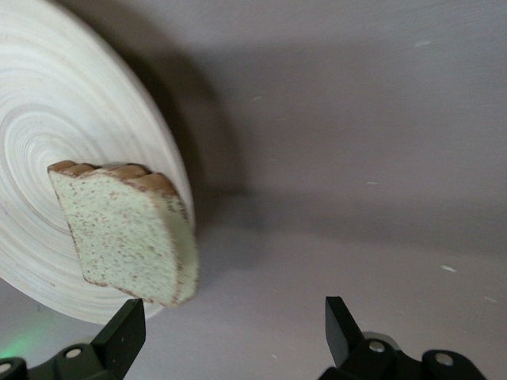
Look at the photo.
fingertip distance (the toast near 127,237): 4.4 inches
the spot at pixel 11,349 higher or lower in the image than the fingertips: lower
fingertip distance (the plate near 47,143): 8.4 inches
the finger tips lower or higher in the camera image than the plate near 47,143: lower
